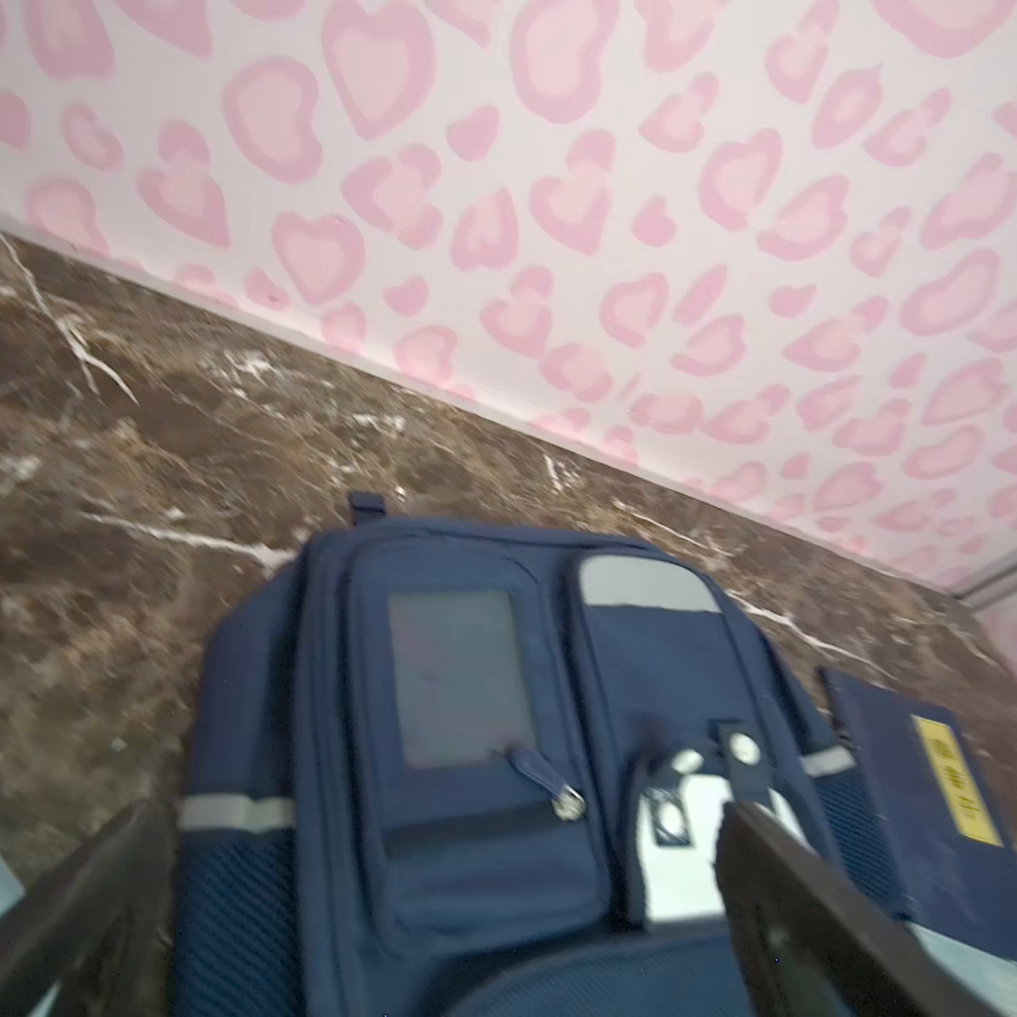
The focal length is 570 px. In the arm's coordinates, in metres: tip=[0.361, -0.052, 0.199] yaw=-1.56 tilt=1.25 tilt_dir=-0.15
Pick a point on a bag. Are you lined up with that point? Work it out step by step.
Bag: pixel (487, 711)
Where the gripper would land if lowered straight down: (238, 961)
Error right in the image ≈ 0.094 m
Error up in the image ≈ 0.093 m
Image right, in the arm's axes = (cos(yaw), sin(yaw)) = (cos(-1.56), sin(-1.56)) = (0.011, -1.000)
Image up, in the arm's axes = (-sin(yaw), cos(yaw)) = (1.000, 0.011)
Move = error right × image right + error up × image up = 0.094 × (0.011, -1.000) + 0.093 × (1.000, 0.011) = (0.094, -0.093) m
New position = tip + move = (0.361, -0.052) + (0.094, -0.093) = (0.455, -0.145) m
Length of the move = √(0.094² + (-0.093)²) = 0.132 m
Lined up (within 0.02 m)? 0.132 ≥ 0.02, so no
